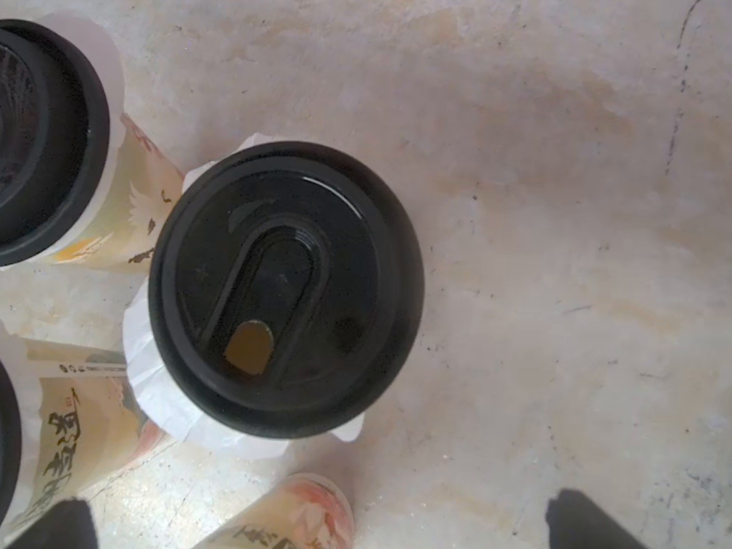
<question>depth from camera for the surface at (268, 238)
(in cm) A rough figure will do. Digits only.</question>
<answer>15</answer>
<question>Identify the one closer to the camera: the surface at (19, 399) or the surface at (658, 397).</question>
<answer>surface at (19, 399)</answer>
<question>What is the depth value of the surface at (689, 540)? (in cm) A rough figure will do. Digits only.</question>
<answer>31</answer>
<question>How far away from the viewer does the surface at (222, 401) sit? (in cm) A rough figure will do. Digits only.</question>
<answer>15</answer>
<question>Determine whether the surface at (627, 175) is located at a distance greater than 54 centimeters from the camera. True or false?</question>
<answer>false</answer>
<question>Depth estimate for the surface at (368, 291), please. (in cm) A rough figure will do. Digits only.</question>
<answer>14</answer>
